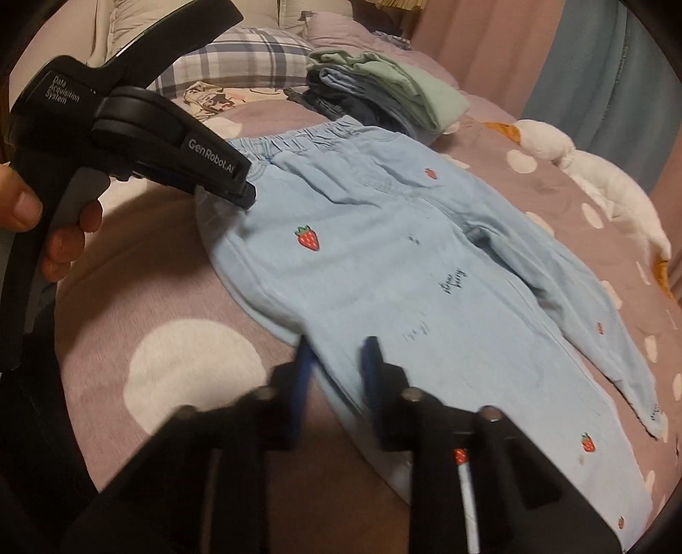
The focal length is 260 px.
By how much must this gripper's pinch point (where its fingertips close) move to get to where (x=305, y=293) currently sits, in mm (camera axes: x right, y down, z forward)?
(-21, -28, 11)

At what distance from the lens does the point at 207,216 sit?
15.7 centimetres

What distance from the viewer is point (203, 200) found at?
0.527 feet

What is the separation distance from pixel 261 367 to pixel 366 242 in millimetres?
106

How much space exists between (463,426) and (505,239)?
19.8cm

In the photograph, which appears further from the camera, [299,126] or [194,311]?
[299,126]

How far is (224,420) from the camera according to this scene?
0.067m

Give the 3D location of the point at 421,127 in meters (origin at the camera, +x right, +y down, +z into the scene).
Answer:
(0.131, -0.248, 0.366)

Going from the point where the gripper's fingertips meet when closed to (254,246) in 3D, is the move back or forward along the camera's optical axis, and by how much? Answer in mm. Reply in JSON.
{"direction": "forward", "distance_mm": 23}

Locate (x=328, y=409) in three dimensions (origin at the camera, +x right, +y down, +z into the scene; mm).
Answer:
(-6, 59, 107)

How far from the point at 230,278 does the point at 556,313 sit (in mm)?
268

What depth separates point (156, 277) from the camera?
12.6cm

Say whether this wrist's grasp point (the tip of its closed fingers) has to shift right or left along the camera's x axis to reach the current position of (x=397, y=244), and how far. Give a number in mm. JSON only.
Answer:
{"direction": "right", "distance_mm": 39}

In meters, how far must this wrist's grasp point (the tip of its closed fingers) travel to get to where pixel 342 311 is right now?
0.021

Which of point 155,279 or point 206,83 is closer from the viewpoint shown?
point 155,279

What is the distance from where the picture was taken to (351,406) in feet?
0.354

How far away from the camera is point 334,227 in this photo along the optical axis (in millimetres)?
176

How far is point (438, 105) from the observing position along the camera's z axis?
0.316 m

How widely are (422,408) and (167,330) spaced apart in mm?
120

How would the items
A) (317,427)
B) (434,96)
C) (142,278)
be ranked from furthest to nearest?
(434,96) > (142,278) > (317,427)

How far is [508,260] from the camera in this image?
0.199 metres

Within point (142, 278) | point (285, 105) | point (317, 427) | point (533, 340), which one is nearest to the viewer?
point (317, 427)

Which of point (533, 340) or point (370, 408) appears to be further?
point (533, 340)

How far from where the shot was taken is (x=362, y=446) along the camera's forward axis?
0.098 meters

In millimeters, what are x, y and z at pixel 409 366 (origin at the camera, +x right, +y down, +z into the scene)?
(35, 46, 127)

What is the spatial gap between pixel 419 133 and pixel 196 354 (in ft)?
1.405

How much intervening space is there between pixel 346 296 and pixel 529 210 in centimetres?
41.3
